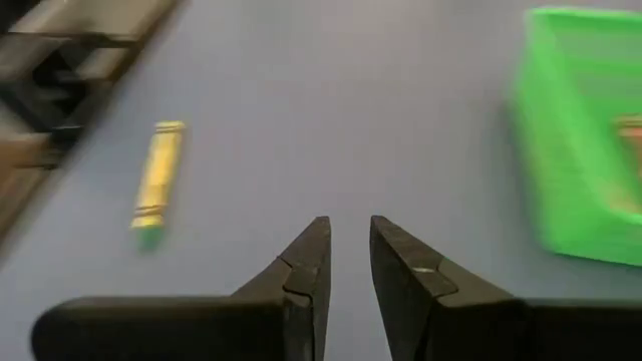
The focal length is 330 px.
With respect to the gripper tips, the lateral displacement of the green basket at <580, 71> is 16.3cm right.
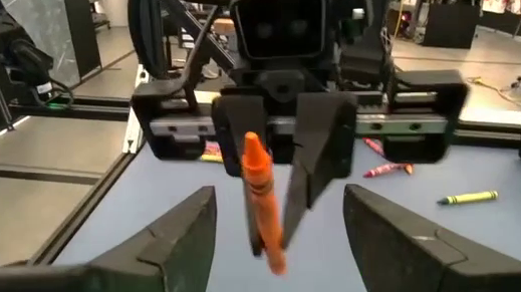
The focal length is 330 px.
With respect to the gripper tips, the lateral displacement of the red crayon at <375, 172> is 17.0cm right.
